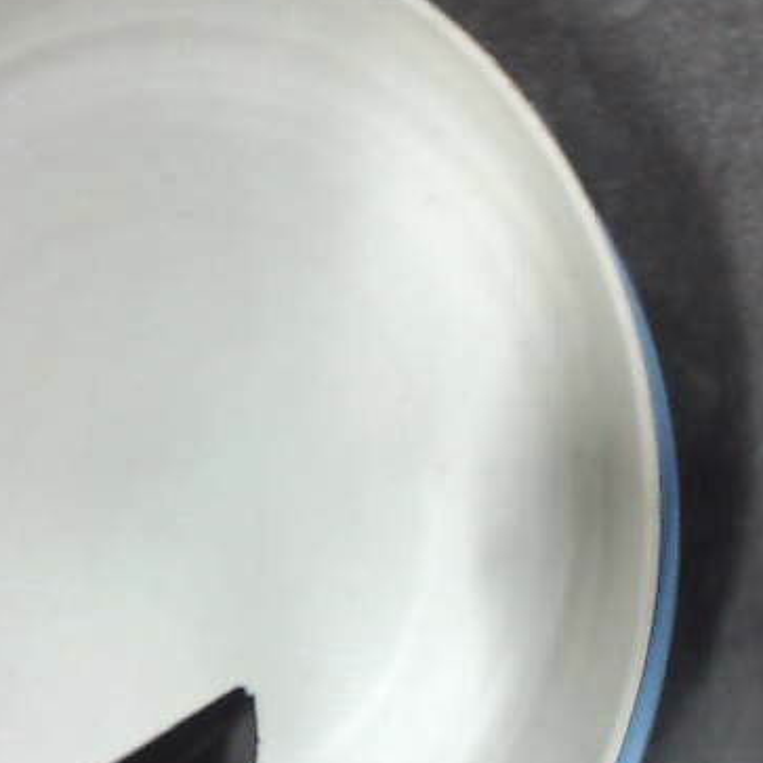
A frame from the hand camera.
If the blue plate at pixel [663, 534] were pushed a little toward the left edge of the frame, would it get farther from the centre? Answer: no
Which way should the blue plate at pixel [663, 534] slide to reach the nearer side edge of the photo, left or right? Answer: right
